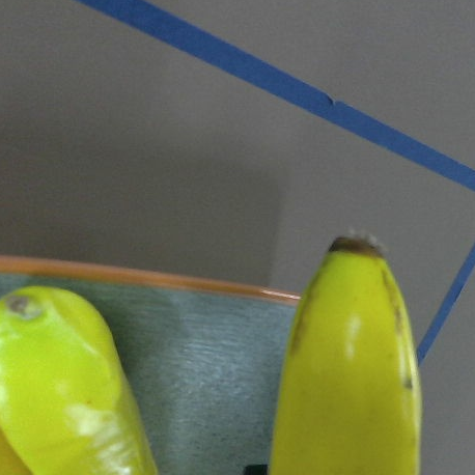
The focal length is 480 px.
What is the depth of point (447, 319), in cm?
30.6
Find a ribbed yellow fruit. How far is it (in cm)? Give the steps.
Location: (348, 410)
Edge pixels: (285, 355), (416, 360)
Apparent size = √((416 − 285)² + (360 − 355)²) = 131 px
Real size ≈ 3.4 cm
Distance from the camera = focal length × real size / apparent size = 480 × 3.4 / 131 = 12.5 cm
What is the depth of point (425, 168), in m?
0.250
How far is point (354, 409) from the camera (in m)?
0.114
